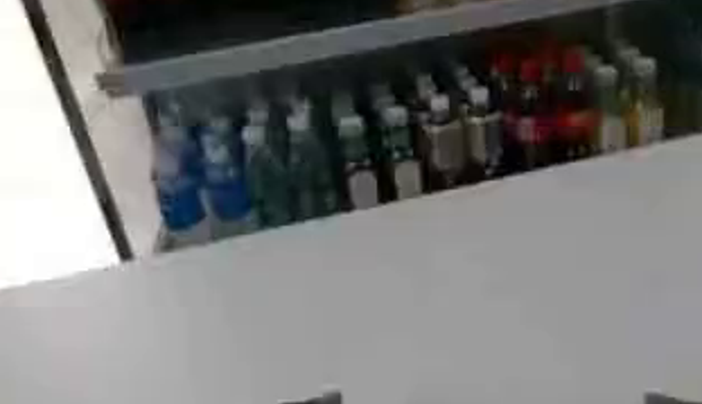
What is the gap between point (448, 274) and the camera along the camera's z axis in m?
0.350

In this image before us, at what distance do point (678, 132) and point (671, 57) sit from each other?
0.129m

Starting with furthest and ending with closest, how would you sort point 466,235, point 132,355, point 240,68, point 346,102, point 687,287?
1. point 346,102
2. point 240,68
3. point 466,235
4. point 132,355
5. point 687,287

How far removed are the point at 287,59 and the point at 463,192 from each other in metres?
0.750

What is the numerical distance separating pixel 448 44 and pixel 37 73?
971 mm

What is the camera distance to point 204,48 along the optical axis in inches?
44.12

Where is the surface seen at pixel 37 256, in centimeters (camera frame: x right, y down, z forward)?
(-77.1, 13.8, 196.9)

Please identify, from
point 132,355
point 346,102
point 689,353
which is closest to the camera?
point 689,353

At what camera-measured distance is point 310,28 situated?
3.693 feet

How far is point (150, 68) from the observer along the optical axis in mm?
1120

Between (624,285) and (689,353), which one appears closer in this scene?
(689,353)

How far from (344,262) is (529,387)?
133mm

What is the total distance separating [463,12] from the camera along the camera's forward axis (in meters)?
1.118

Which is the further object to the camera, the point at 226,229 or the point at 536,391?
the point at 226,229

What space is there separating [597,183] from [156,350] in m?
0.242

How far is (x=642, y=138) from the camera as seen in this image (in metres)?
1.245

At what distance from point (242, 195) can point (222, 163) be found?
0.196ft

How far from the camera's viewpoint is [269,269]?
0.386 metres

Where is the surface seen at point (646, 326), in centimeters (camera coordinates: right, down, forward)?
(11.9, 5.0, 28.7)

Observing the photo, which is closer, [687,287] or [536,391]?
[536,391]

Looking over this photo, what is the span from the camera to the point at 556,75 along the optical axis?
1.211 metres

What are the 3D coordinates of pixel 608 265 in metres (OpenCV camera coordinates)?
(0.118, 0.029, 0.329)

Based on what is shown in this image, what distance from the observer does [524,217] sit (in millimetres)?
385
